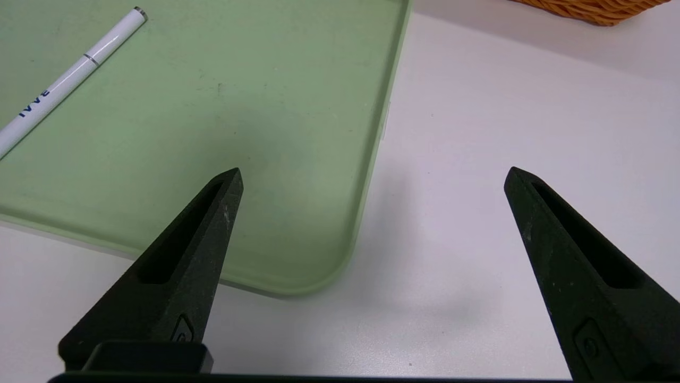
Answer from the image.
The range from the camera to the spot at (164, 181) is 20.1 centimeters.
The depth at the spot at (230, 93) is 22.3 centimeters.
The spot at (553, 355) sits 19.7 centimeters from the camera.
The tray at (239, 106) has a depth from the camera of 22.1 centimeters.
The spot at (342, 98) and the tray at (239, 106) sit about 6.7 centimeters from each other.
Along the camera's viewing axis, the spot at (646, 251) is 22.4 centimeters out.
In this image, the depth of the spot at (520, 136) is roughly 24.1 centimeters.
From the camera's viewpoint, the closer of the spot at (342, 98) and the spot at (315, 280) is the spot at (315, 280).
